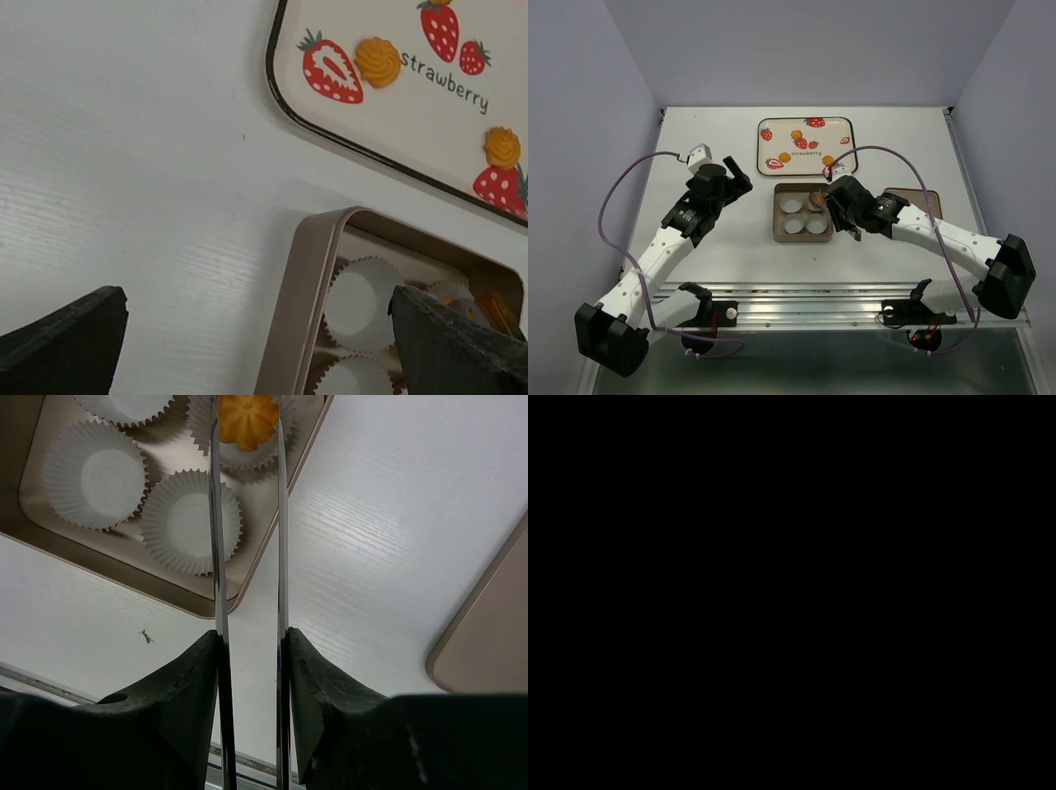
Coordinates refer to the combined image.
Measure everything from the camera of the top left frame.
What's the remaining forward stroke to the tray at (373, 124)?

9.6 in.

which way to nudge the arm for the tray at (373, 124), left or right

Right.

